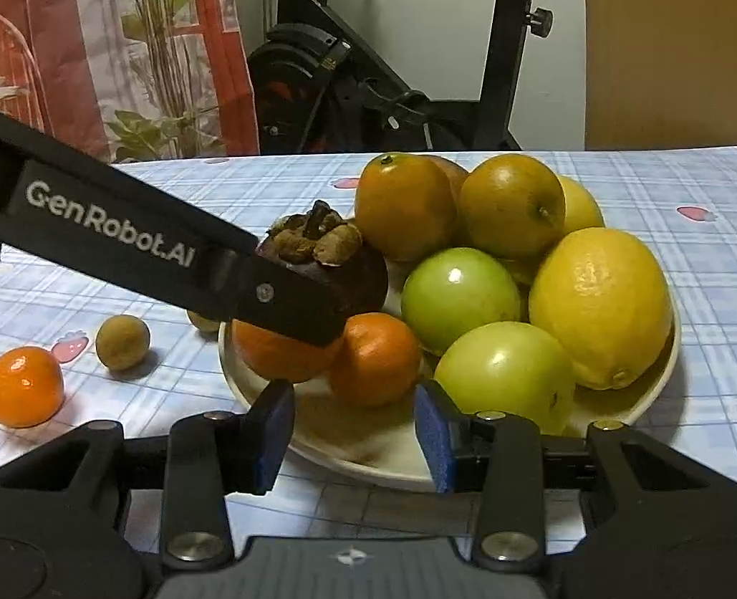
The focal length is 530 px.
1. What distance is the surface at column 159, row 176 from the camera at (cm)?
49.8 centimeters
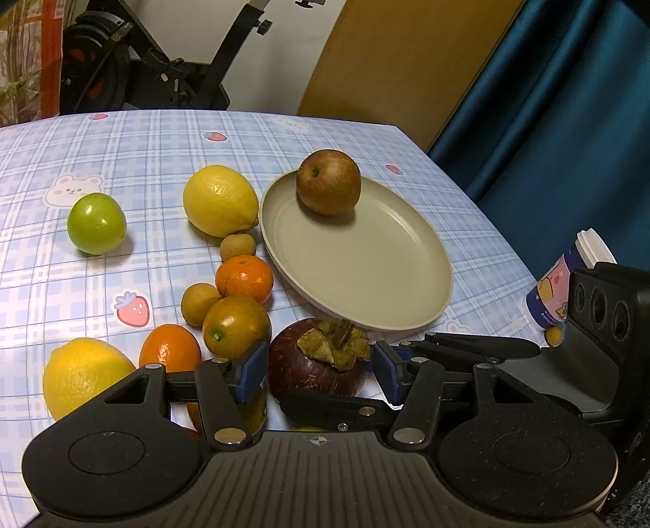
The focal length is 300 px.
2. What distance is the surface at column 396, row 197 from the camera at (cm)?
33.5 centimeters
